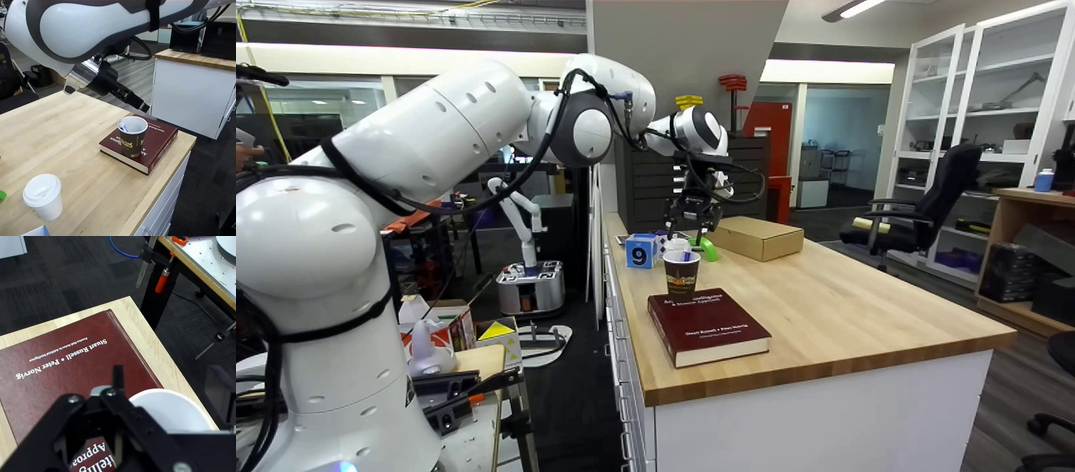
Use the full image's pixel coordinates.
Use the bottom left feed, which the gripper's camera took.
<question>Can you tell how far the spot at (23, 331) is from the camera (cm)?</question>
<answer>39.3 centimetres</answer>
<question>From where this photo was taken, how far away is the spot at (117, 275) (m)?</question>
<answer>1.677 metres</answer>
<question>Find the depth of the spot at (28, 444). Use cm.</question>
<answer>8.7 centimetres</answer>
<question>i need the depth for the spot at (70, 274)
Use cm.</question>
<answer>162.5 centimetres</answer>
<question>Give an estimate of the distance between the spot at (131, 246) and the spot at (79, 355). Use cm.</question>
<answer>172.9 centimetres</answer>
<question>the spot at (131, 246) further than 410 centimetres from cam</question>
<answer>no</answer>
